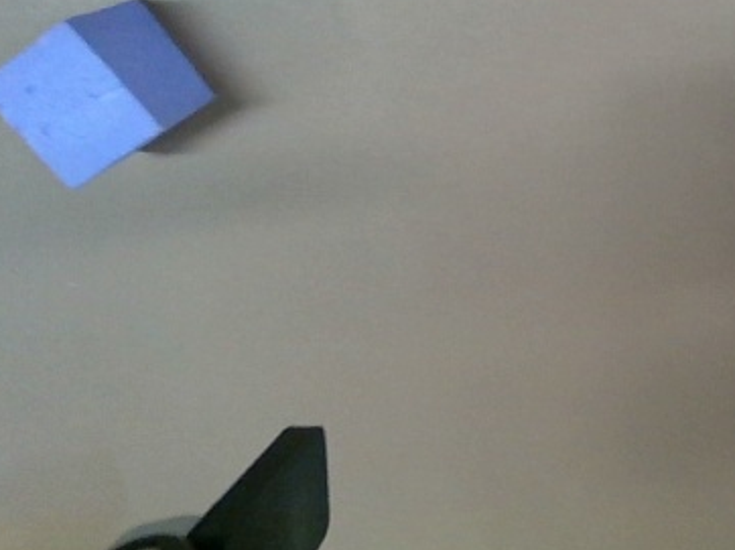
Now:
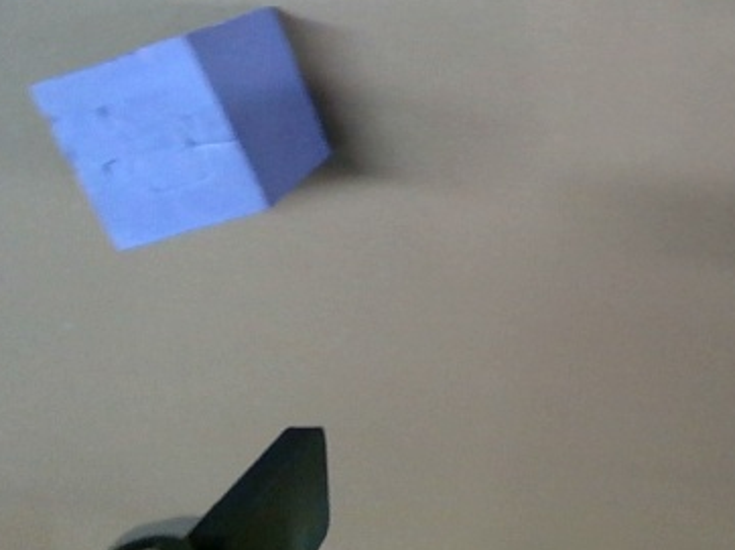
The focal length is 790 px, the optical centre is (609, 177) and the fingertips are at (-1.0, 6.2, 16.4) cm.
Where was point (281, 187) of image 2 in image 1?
[170, 116]
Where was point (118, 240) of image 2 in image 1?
[68, 182]
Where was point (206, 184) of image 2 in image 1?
[113, 124]
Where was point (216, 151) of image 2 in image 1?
[113, 97]
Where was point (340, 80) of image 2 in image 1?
[205, 41]
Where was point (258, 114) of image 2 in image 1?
[141, 68]
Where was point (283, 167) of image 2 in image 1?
[170, 102]
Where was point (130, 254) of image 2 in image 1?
[81, 194]
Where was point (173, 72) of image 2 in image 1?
[66, 48]
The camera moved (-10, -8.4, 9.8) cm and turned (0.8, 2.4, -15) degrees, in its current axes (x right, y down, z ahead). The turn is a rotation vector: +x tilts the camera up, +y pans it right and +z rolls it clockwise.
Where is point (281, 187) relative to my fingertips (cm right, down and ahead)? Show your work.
In image 1: (170, 116)
Lens distortion: small
Corrected for the turn = (170, 116) rotated by (-0.8, -2.4, 15) degrees = (157, 7)
Disparity in y = 7 - 187 = -180 px
Pixels from centre = 7 - 177 = -170 px
Depth = (focal length * move down - pixels from centre * move ahead) / disparity = (790 * (-8.4) - (-170) * 9.8) / (-180) = (-6636 - (-1666)) / (-180) = -4970 / (-180) = 27.6 cm
Right of the camera = (x - centre x) * depth / focal length = (281 - 609) * 27.6 / 790 = -11.5 cm
Down from the camera = (y - centre y) * depth / focal length = (187 - 177) * 27.6 / 790 = 0.3 cm
Offset = (right, down, depth) - fingertips = (-11.5, 0.3, 27.6) - (-1.0, 6.2, 16.4) = (-10.5, -5.9, 11.2) cm
If I closed now, would that point be between the fingertips? no
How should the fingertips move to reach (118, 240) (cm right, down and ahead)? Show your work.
In image 1: (68, 182)
Lens distortion: small
Corrected for the turn = (68, 182) rotated by (-0.8, -2.4, 15) degrees = (35, 45)
Disparity in y = 45 - 240 = -195 px
Pixels from centre = 45 - 177 = -132 px
Depth = (focal length * move down - pixels from centre * move ahead) / disparity = (790 * (-8.4) - (-132) * 9.8) / (-195) = (-6636 - (-1293.6)) / (-195) = -5342.4 / (-195) = 27.4 cm
Right of the camera ~ -17.2 cm
Down from the camera ~ 2.2 cm
Offset = (right, down, depth) - fingertips = (-17.2, 2.2, 27.4) - (-1.0, 6.2, 16.4) = (-16.2, -4.0, 11.0) cm
If I closed now, would that point be between the fingertips? no
